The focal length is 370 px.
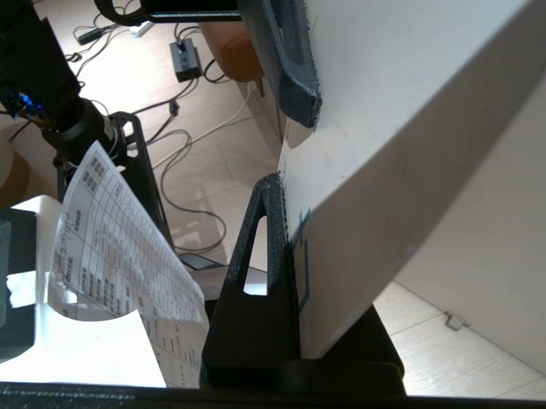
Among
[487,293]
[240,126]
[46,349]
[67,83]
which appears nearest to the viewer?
[46,349]

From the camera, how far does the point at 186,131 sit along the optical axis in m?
1.374

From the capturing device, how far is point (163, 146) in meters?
1.352

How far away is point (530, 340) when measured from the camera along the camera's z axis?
76.0 centimetres

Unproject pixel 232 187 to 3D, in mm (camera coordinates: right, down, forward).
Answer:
(-139, -58, 1215)

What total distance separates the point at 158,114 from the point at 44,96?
3.571ft

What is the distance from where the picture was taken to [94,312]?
0.226 m

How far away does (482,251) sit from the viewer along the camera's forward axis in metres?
0.649

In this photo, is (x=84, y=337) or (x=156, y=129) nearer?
(x=84, y=337)

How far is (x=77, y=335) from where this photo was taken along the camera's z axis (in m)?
0.182

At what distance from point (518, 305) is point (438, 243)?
0.175 meters

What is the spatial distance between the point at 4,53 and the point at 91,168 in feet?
0.661

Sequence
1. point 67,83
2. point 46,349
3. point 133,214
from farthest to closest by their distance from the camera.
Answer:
1. point 67,83
2. point 133,214
3. point 46,349

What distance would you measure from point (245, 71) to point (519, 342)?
890 mm

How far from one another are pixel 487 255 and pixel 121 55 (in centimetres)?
168.9

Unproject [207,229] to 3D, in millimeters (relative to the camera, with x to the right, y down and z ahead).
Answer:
(-208, 75, 1144)

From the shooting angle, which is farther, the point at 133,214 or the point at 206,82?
the point at 206,82

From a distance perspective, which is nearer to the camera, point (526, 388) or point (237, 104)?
point (526, 388)

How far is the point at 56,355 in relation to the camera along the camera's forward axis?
0.178 metres

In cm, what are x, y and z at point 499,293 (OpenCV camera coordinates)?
(41.6, 16.4, 71.1)

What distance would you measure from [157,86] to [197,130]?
0.346 metres

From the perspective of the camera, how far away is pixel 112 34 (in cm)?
179.2

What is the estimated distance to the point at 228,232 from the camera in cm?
113.2
